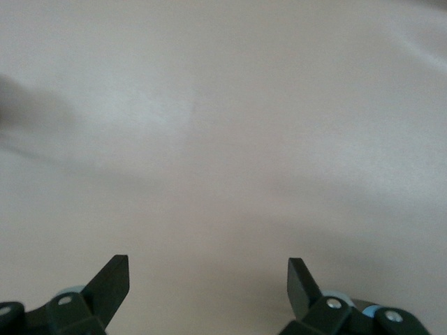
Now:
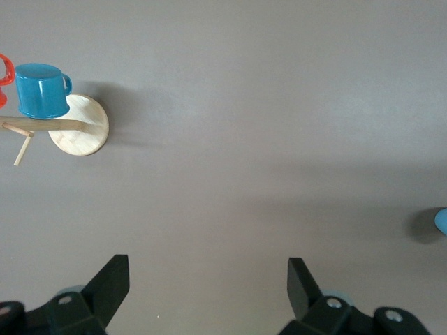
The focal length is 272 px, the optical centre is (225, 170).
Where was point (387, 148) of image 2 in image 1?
[316, 218]
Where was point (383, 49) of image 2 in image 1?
[327, 99]
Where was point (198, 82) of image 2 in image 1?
[104, 94]
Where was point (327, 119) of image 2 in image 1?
[248, 169]
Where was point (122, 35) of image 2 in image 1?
[25, 22]
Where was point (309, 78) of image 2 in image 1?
[234, 115]
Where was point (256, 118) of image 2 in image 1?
[164, 150]
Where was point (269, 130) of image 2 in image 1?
[177, 168]
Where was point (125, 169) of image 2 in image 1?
[3, 179]
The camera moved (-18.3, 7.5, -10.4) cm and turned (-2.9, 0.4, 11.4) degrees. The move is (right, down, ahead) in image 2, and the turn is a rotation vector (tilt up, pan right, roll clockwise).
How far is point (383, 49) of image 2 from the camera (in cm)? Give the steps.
Match in image 1: (327, 99)
Lens distortion: small
Corrected for the turn = (327, 99) rotated by (2.9, -0.4, -11.4) degrees = (309, 65)
Disparity in x = 309 - 383 = -74 px
Pixels from centre = 309 - 225 = 84 px
Depth = (focal length * move right - pixels from centre * move ahead) / disparity = (272 * (-18.3) - 84 * (-10.4)) / (-74) = (-4977.6 - (-873.6)) / (-74) = -4104 / (-74) = 55.5 cm
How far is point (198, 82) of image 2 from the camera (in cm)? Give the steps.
Match in image 1: (104, 94)
Lens distortion: small
Corrected for the turn = (104, 94) rotated by (2.9, -0.4, -11.4) degrees = (86, 105)
Disparity in x = 86 - 198 = -112 px
Pixels from centre = 86 - 225 = -139 px
Depth = (focal length * move right - pixels from centre * move ahead) / disparity = (272 * (-18.3) - (-139) * (-10.4)) / (-112) = (-4977.6 - 1445.6) / (-112) = -6423.2 / (-112) = 57.4 cm
